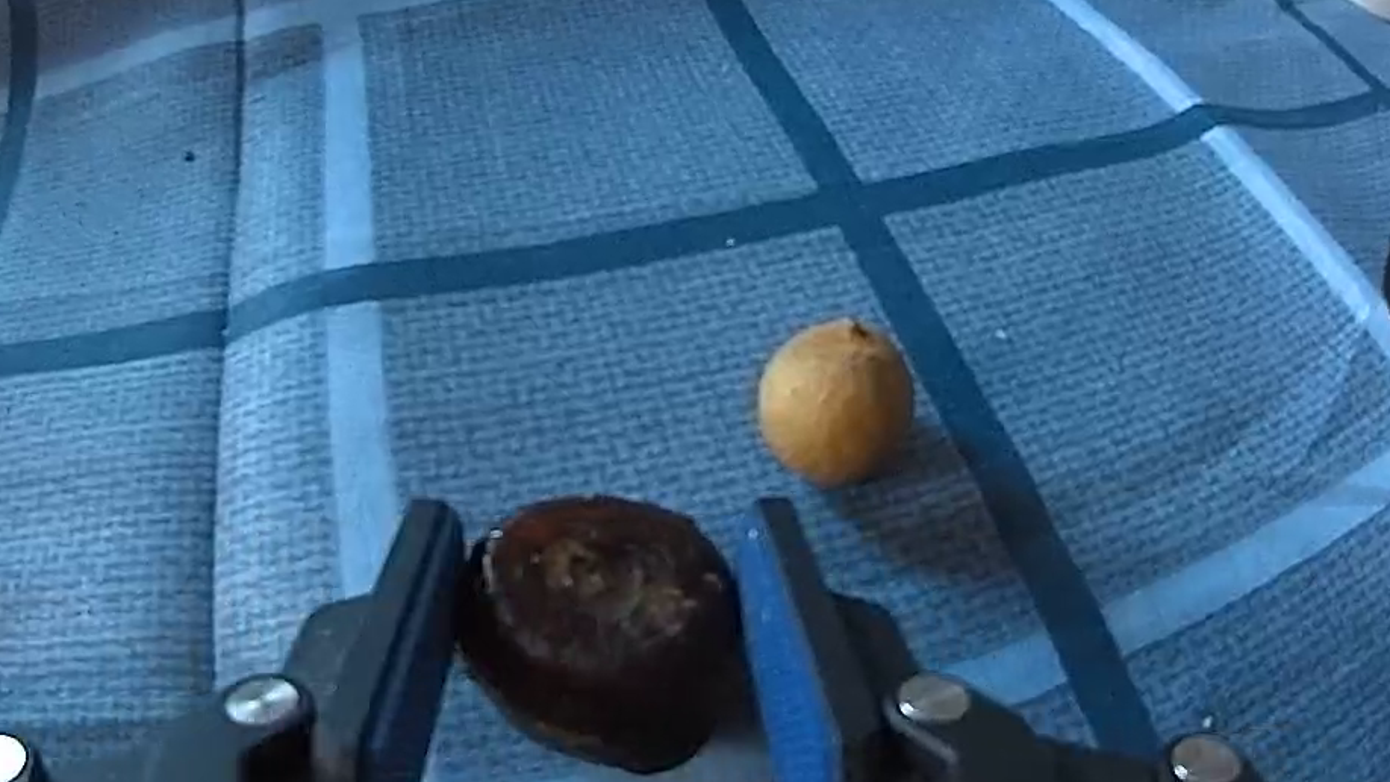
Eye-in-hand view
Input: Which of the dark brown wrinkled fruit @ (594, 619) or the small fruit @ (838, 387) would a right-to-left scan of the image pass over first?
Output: the small fruit
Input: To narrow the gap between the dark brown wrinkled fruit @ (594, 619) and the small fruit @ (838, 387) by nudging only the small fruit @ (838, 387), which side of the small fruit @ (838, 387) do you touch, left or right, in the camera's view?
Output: right
